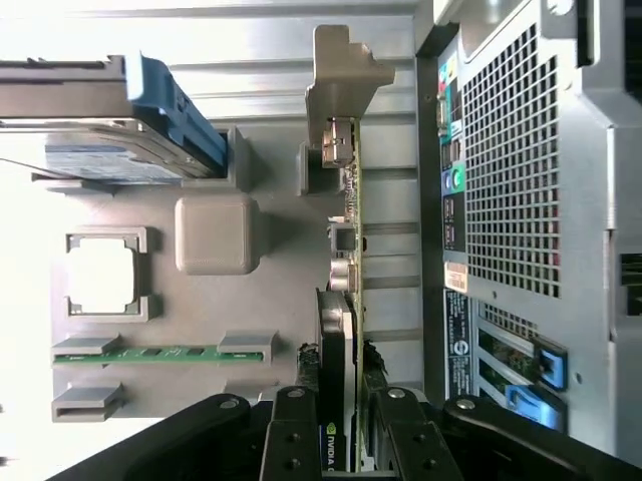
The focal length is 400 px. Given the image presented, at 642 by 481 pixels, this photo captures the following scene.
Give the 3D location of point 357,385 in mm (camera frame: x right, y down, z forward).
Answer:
(13, 48, 134)

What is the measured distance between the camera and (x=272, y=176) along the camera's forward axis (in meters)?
0.285

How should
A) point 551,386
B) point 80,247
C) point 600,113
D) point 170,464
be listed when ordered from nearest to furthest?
point 170,464
point 600,113
point 551,386
point 80,247

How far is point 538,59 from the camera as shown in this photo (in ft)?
0.522

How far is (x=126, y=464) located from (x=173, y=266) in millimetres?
220

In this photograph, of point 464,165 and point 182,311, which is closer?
point 464,165

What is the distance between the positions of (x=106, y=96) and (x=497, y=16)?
0.602 feet

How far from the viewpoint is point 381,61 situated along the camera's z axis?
288 millimetres

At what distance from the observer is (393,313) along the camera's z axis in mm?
294

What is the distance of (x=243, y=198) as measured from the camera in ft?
0.477

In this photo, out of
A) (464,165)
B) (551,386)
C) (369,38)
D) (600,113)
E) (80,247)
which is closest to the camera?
(600,113)

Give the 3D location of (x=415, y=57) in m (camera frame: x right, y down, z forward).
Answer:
(0.068, -0.134, 0.279)

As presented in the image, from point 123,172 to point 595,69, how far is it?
0.228m

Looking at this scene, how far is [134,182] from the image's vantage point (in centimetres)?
26.9

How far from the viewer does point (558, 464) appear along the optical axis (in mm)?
79

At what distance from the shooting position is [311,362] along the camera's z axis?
139mm

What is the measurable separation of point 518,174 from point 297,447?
155mm

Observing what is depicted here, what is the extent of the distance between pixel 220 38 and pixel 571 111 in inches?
9.42

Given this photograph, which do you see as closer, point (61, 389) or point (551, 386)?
point (551, 386)

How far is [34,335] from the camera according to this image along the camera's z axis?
0.945ft

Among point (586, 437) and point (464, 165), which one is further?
point (464, 165)

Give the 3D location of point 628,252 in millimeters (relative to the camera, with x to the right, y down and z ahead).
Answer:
(98, 2, 124)

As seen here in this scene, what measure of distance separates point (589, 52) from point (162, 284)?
0.894 ft
